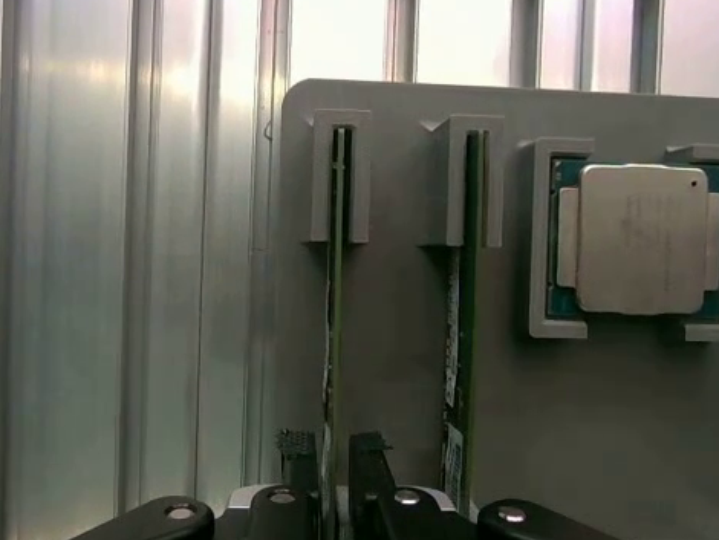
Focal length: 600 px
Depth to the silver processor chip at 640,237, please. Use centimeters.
Close to 18 centimeters.
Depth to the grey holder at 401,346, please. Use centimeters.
Close to 19 centimeters.
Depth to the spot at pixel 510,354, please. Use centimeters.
Close to 19 centimeters.
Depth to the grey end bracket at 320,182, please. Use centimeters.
Close to 16 centimeters.
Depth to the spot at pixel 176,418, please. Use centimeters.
Close to 19 centimeters.
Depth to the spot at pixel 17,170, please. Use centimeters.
Close to 18 centimeters.
